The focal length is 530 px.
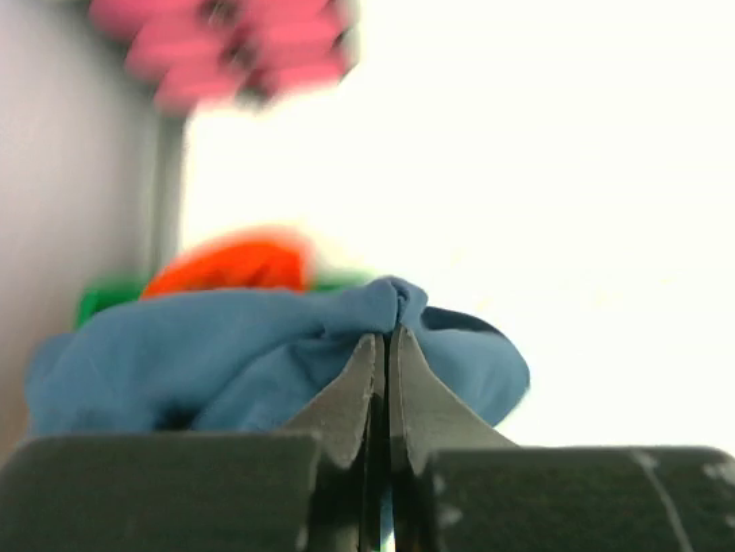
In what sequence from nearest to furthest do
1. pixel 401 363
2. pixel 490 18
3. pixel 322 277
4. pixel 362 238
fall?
pixel 401 363 < pixel 322 277 < pixel 362 238 < pixel 490 18

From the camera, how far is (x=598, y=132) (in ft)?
1.748

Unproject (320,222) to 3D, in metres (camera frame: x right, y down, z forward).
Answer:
(-0.045, -0.052, 0.515)

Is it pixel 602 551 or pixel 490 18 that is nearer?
pixel 602 551

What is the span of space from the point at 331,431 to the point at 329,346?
6.9 cm

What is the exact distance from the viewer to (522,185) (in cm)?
52.2

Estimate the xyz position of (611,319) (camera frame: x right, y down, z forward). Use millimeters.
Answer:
(234, 41, 495)

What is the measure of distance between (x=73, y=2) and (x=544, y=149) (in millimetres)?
431

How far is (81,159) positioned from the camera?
16.61 inches

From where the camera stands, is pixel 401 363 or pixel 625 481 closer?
pixel 625 481

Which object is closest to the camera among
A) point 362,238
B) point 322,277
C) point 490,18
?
point 322,277

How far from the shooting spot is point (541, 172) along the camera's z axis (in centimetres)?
52.5

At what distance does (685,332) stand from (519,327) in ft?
0.532

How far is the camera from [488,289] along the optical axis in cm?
50.2

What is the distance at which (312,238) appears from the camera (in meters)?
0.512

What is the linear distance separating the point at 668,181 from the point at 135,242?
1.738 feet

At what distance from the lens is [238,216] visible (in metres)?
0.517

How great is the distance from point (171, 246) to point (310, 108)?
19.4cm

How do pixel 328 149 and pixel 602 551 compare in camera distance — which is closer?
pixel 602 551

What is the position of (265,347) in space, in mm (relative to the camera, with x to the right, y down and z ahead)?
(-29, 21, 154)

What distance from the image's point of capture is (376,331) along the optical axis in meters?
0.139

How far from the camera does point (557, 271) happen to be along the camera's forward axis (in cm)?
50.4

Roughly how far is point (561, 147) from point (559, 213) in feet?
0.234
